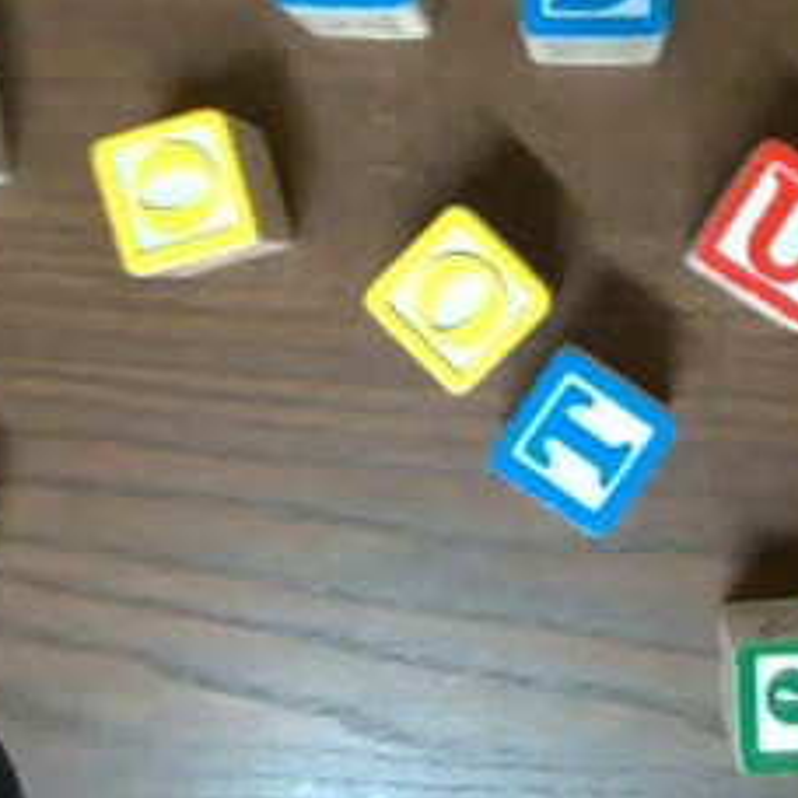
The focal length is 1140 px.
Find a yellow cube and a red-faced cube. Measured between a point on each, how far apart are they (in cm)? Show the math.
Yellow cube: at (460, 295), depth ~ 23.9 cm
Red-faced cube: at (792, 225), depth ~ 23.6 cm
Gap across the image ~ 7.1 cm
Depth gap = 23.9 - 23.6 = 0.3 cm
Straight-line distance = sqrt(gap across the image**2 + depth gap**2) = sqrt(7.1**2 + 0.3**2) = 7.1 cm
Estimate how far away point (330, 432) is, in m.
0.274
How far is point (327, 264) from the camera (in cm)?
27.0
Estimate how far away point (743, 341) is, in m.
0.268
